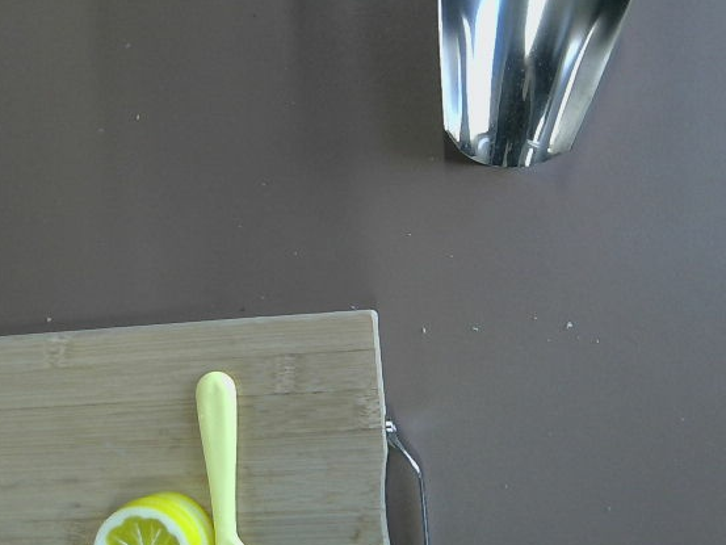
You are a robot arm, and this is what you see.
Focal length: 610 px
I want to know how far the point at column 267, row 74 is from the camera. Use m. Just the number.
0.351

distance camera the point at column 579, row 430
Use m. Just the number.
0.345

What is the depth value of the point at column 426, row 180? Use m. Just the number.
0.345

What distance separates the point at column 356, row 272 from the camera? Use m. Just the number.
0.352

i need the depth for the point at column 713, row 63
Use m. Just the number.
0.325

What's the camera's distance to the point at column 33, row 5? Use m. Just the number.
0.363

Estimate the camera's range to the point at column 515, row 314. Use m. Just the number.
0.345

